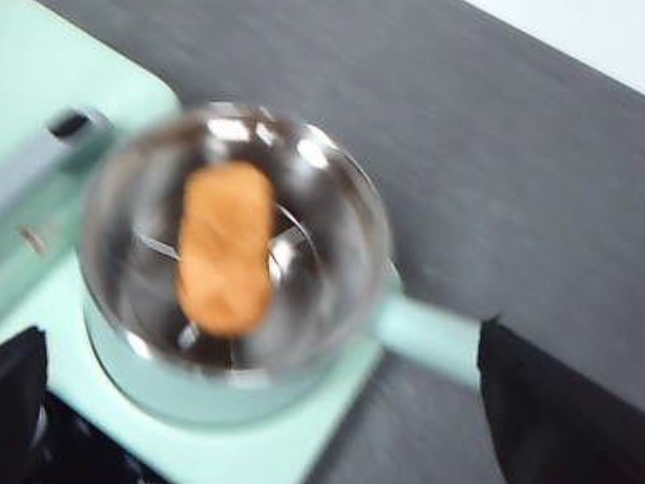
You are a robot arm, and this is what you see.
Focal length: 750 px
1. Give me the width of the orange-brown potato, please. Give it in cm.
4.4 centimeters
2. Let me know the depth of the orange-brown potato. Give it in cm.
37.9 centimeters
